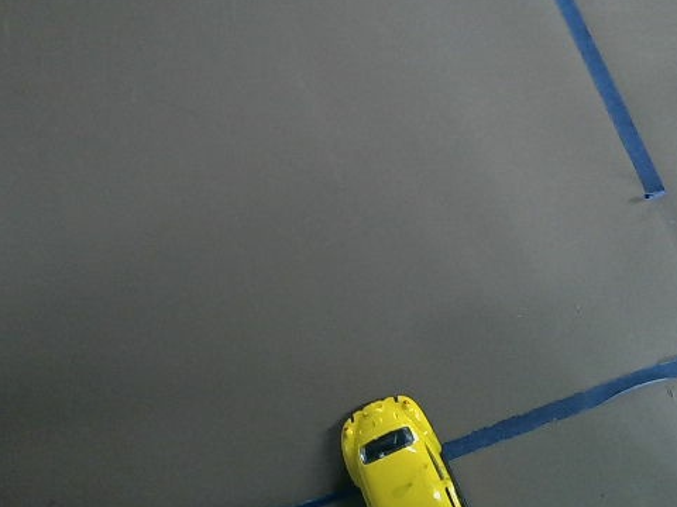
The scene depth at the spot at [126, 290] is 37.0 centimeters.
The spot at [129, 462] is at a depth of 35.0 centimeters.
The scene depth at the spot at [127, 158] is 38.8 centimeters.
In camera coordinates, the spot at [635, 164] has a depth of 35.0 centimeters.
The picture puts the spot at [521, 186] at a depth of 35.5 centimeters.
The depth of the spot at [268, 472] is 33.9 centimeters.
